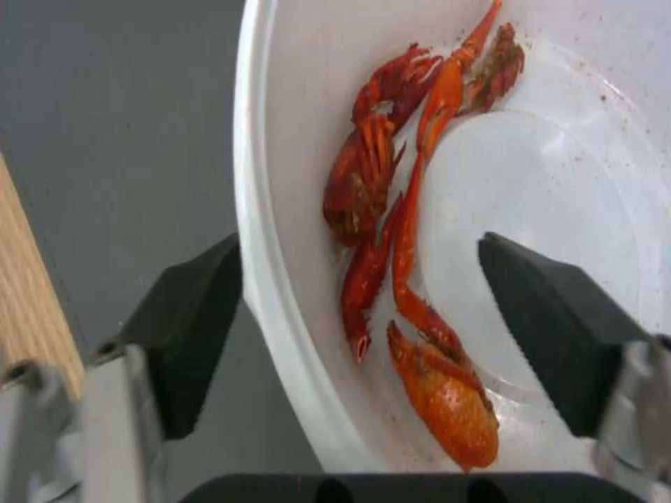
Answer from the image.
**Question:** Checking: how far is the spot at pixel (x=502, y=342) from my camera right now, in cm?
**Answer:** 15.8 centimeters.

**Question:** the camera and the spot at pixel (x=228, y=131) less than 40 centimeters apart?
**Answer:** Yes.

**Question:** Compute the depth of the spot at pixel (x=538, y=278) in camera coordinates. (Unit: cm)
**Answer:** 9.8 centimeters.

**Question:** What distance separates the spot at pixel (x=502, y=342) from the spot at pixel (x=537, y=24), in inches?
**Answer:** 5.0 inches.

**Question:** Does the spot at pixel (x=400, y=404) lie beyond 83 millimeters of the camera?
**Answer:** Yes.

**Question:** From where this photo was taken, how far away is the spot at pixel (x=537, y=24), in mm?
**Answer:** 177 millimeters.

